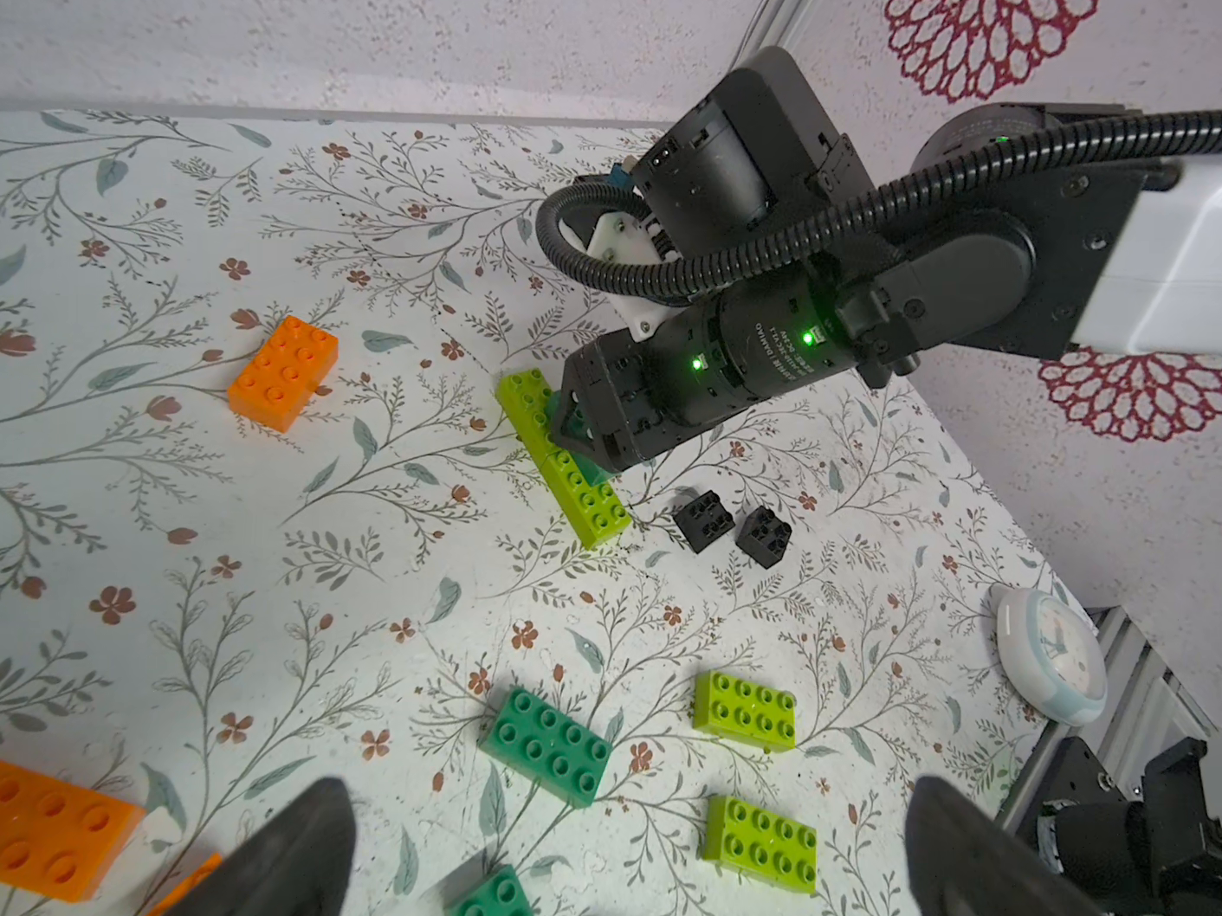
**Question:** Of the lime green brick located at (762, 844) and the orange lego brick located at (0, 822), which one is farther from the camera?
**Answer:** lime green brick

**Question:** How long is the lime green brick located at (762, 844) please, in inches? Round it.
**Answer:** 3

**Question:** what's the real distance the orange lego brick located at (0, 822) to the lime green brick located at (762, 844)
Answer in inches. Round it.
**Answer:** 13

